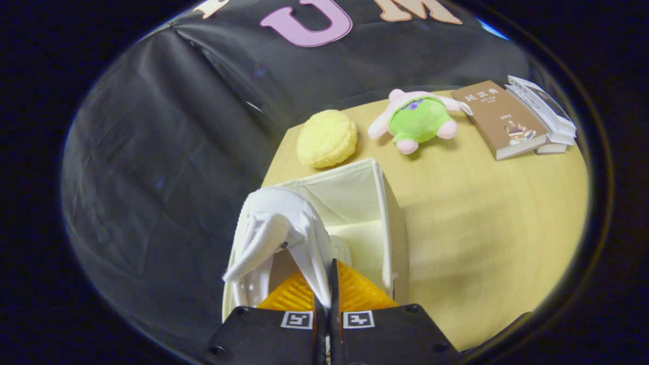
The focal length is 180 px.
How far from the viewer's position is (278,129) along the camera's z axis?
0.91 meters

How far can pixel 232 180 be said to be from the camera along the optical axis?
2.263 ft

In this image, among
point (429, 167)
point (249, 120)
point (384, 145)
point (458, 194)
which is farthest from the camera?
point (249, 120)

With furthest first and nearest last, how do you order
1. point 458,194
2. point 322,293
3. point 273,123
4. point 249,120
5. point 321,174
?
point 273,123 > point 249,120 > point 458,194 > point 321,174 > point 322,293

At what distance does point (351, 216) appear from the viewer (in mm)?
270

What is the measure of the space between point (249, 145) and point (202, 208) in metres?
0.38

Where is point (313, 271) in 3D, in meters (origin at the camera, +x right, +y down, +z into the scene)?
(-0.007, 0.063, 0.099)

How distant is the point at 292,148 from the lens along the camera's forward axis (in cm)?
62.5

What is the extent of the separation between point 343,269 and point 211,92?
869mm

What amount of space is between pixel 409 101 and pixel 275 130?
744 millimetres

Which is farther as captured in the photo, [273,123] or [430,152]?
[273,123]

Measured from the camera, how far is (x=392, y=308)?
0.201 feet

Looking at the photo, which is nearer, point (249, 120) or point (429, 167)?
point (429, 167)

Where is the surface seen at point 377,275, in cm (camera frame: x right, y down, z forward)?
(7.9, 15.7, 22.6)

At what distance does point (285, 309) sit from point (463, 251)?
0.27 metres

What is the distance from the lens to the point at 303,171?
1.633 ft

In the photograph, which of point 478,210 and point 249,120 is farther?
point 249,120

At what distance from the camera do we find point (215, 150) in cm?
62.8

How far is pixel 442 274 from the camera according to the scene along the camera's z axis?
19.4cm

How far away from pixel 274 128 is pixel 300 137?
538mm

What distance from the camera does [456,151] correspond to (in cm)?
30.6

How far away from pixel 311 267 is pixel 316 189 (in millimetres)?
124

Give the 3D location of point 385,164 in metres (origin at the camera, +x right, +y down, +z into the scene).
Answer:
(0.133, -0.047, 0.375)
